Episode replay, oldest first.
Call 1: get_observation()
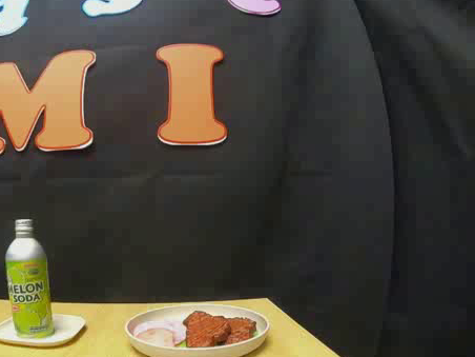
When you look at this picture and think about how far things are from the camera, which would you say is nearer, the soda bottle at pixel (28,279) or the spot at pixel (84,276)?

soda bottle at pixel (28,279)

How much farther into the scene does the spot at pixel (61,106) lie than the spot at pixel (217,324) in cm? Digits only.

37.9

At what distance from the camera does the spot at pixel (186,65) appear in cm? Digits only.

80.6

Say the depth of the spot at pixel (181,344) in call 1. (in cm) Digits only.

36.4

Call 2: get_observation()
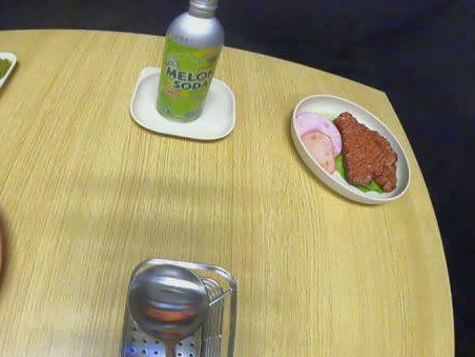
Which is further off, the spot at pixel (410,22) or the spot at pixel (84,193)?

spot at pixel (410,22)

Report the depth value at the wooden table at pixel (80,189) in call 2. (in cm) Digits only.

34.1

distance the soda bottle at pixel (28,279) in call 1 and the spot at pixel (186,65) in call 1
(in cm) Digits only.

65.6

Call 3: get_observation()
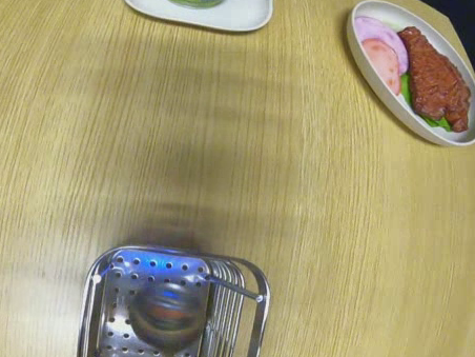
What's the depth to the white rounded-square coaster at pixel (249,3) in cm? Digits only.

29.9

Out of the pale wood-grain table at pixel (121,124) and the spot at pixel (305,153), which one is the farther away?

spot at pixel (305,153)

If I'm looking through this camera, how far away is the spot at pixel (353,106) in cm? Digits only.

30.7

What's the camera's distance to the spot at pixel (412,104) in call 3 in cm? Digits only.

31.7

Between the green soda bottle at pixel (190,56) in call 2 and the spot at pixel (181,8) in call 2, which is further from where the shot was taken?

spot at pixel (181,8) in call 2

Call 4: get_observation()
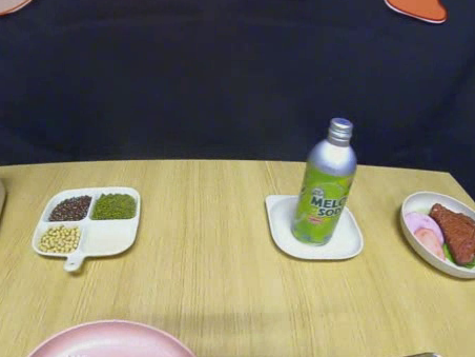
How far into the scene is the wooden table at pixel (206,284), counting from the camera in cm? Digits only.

39.9

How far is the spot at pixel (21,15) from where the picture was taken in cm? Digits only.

53.3

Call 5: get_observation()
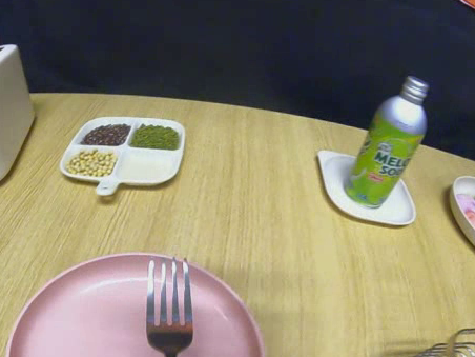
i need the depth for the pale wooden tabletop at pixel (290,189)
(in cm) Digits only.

45.0

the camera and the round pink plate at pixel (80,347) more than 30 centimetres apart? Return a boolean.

false

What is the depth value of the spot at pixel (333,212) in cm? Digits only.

42.3

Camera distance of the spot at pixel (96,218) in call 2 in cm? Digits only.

32.5

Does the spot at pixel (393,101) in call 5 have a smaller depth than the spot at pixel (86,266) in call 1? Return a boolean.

true

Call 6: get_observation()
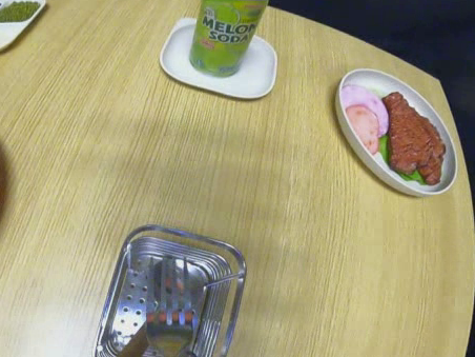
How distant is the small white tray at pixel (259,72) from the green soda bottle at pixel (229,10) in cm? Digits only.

13.0

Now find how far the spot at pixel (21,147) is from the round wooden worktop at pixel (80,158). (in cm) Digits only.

6.6

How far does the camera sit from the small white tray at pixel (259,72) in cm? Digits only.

41.2

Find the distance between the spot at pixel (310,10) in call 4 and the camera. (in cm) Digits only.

57.1

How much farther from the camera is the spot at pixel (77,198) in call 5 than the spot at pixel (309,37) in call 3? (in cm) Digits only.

6.2

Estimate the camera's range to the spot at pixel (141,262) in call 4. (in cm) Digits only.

42.1

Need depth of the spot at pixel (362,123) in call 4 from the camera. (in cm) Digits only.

73.7

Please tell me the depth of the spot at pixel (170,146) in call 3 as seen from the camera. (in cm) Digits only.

24.7

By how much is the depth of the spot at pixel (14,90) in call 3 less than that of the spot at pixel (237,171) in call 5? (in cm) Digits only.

24.2

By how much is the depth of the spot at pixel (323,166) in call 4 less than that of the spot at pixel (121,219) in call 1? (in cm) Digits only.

33.8

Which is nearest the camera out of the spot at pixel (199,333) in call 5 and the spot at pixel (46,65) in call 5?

spot at pixel (199,333) in call 5

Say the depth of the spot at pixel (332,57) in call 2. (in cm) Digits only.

71.1

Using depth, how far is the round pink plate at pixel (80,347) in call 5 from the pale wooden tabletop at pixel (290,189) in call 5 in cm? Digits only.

32.9

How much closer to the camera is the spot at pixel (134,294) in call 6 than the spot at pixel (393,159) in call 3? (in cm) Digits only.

5.3

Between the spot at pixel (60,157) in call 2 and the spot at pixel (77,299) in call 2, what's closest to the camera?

spot at pixel (77,299) in call 2

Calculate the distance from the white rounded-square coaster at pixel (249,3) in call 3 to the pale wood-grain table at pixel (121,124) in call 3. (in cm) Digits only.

19.2

